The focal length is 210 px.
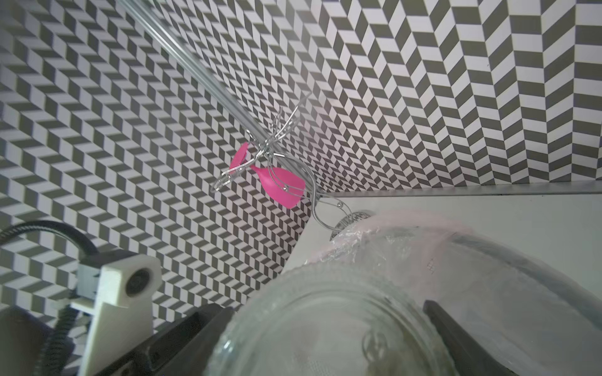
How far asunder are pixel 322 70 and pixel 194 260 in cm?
55.1

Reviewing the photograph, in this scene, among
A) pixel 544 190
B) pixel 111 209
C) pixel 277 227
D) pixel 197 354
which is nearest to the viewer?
pixel 197 354

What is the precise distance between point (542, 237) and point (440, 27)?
33.9 centimetres

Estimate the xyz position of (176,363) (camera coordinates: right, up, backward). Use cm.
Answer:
(-4.0, -4.5, -6.0)

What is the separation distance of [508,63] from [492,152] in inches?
5.75

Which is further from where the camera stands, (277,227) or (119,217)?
(277,227)

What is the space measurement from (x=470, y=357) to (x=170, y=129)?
26.31 inches

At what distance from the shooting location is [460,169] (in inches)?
16.61

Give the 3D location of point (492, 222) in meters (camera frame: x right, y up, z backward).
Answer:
(0.327, -0.048, -0.389)

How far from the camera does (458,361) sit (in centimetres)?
6.5

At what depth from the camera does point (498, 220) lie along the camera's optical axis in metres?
0.386

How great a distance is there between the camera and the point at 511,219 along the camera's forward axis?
1.229 ft

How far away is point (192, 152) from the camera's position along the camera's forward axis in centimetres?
57.7

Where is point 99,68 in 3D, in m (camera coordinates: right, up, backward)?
(-0.470, 0.257, -0.459)

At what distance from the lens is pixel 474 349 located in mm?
64

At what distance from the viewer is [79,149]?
43.8 cm

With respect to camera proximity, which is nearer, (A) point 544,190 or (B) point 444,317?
(B) point 444,317

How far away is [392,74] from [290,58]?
205 millimetres

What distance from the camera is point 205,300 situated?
0.597 metres

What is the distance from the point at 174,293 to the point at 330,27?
0.661 m

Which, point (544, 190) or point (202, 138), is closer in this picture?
point (544, 190)

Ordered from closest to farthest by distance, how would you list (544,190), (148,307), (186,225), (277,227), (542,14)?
(148,307)
(542,14)
(544,190)
(186,225)
(277,227)

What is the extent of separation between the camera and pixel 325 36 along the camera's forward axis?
35.2 cm
